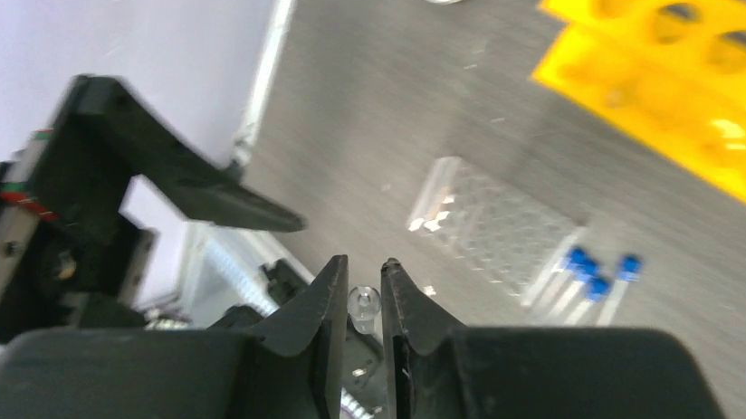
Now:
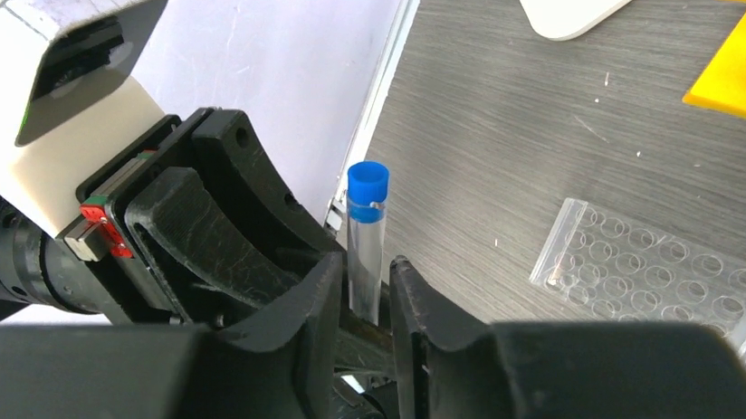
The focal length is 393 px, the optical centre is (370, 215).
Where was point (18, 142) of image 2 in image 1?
out of view
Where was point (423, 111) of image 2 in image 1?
[322, 54]
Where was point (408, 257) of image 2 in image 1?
[313, 196]
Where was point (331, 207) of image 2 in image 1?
[237, 142]
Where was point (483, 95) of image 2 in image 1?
[378, 45]
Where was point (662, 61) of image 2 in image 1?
[524, 36]
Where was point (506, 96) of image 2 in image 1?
[398, 49]
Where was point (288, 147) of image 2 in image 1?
[185, 81]
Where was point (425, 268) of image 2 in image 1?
[328, 205]
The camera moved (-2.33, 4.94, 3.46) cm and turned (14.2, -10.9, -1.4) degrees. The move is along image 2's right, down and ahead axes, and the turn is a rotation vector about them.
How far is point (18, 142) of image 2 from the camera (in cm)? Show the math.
Match in image 1: out of view, so can't triangulate
Estimated depth ≈ 10.0 cm
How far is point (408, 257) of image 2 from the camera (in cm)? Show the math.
Match in image 1: (313, 196)
Lens distortion: small
Without the rotation = (313, 196) rotated by (-14.2, 10.9, 1.4) degrees = (387, 294)
Disparity in y = 294 − 257 = 37 px
Pixels from centre = 294 − 215 = 79 px
Depth = (focal length × move down − pixels from centre × move ahead) ÷ disparity = (393 × 4.94 − 79 × 3.46) ÷ 37 = (1941.42 − 273.34) ÷ 37 = 1668.08 ÷ 37 = 45.1 cm
